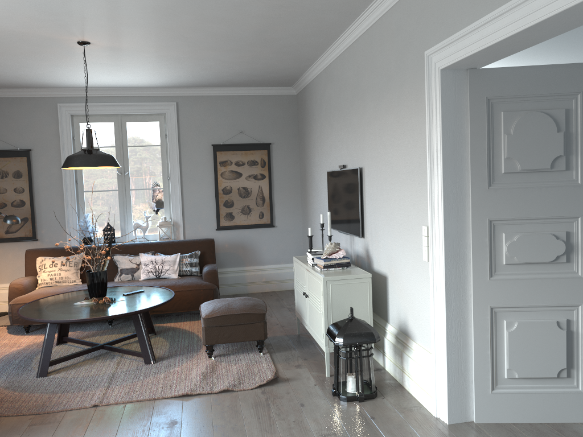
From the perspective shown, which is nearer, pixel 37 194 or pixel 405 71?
pixel 405 71

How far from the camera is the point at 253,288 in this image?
22.4ft

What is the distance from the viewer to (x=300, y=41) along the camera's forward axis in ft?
15.1

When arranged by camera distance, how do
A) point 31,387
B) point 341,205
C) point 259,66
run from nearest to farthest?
1. point 31,387
2. point 341,205
3. point 259,66

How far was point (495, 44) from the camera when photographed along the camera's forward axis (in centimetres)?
234

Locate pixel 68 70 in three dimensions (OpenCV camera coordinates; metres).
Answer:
(-2.34, -1.52, 5.30)

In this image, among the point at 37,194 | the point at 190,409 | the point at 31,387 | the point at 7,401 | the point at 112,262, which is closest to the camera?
the point at 190,409

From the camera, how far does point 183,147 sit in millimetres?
6588

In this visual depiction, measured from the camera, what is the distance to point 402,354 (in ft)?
11.6

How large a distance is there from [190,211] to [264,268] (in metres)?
1.25

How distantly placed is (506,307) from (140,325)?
284 centimetres

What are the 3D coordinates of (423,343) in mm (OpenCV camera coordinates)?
(861, 834, 3284)

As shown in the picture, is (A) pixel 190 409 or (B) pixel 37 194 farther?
(B) pixel 37 194

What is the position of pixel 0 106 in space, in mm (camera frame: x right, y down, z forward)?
(-3545, -1332, 6159)

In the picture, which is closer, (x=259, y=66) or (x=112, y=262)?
(x=259, y=66)

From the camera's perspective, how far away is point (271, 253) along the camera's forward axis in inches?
271

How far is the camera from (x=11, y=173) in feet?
20.3

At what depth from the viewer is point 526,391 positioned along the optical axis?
2955 mm

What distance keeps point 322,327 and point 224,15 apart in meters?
2.46

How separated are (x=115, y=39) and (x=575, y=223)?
12.3 ft

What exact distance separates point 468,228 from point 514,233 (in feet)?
0.85

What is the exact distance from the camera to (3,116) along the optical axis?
617cm

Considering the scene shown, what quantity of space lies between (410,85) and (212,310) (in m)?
2.38
